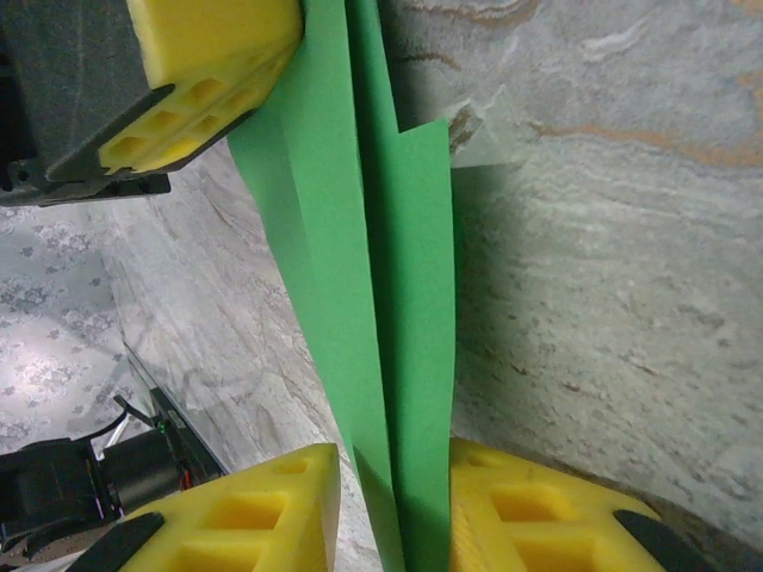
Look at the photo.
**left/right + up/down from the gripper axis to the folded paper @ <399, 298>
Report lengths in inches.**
0.1 inches to the right, 1.3 inches up

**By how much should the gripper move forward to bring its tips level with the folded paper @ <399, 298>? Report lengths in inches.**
approximately 0.4 inches

